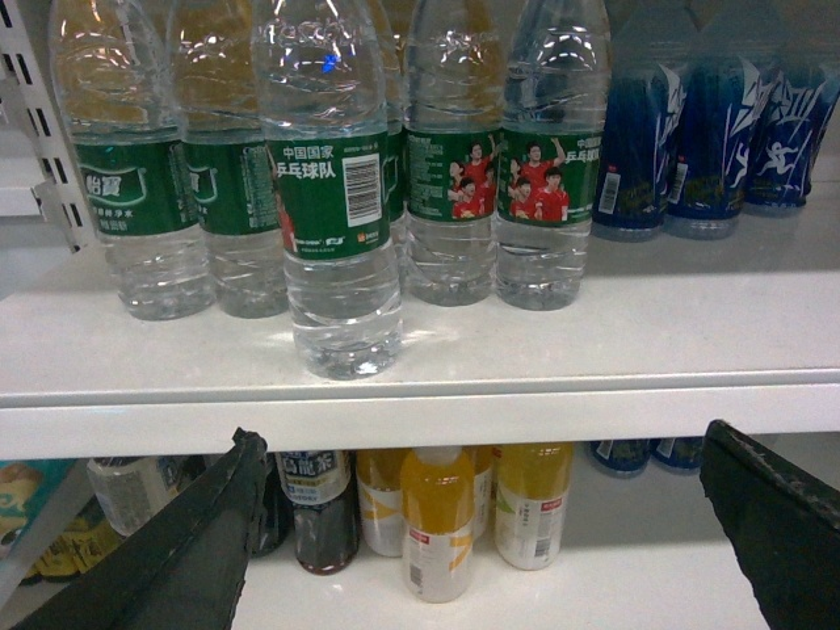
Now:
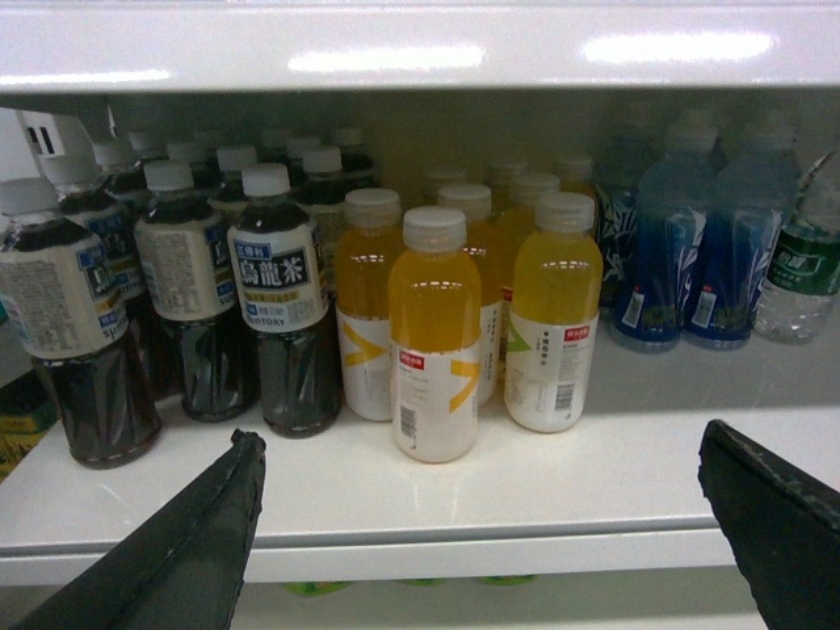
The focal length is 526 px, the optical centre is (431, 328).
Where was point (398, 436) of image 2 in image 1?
[407, 580]
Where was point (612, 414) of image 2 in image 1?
[584, 548]
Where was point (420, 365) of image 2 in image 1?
[426, 541]
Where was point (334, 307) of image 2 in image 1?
[355, 472]
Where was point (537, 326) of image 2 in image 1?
[519, 499]
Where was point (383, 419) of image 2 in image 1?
[395, 555]
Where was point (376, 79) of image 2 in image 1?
[397, 437]
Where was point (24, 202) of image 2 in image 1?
hidden
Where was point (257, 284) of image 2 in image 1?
[297, 473]
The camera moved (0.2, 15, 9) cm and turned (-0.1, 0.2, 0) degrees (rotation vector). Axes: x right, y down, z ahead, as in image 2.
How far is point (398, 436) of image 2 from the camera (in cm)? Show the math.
In image 1: (407, 580)
Lens distortion: small
Corrected for the turn = (407, 580) rotated by (0.1, -0.2, 0) degrees = (405, 579)
Disparity in y = 579 - 436 = 143 px
Pixels from centre = 579 - 328 = 251 px
Depth = (focal length * move down - pixels from centre * move ahead) / disparity = (526 * 15 - 251 * 9) / 143 = (7890 - 2259) / 143 = 5631 / 143 = 39.4 cm
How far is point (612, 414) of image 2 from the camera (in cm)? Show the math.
In image 1: (584, 548)
Lens distortion: small
Corrected for the turn = (584, 548) rotated by (0.1, -0.2, 0) degrees = (582, 547)
Disparity in y = 547 - 414 = 133 px
Pixels from centre = 547 - 328 = 219 px
Depth = (focal length * move down - pixels from centre * move ahead) / disparity = (526 * 15 - 219 * 9) / 133 = (7890 - 1971) / 133 = 5919 / 133 = 44.5 cm
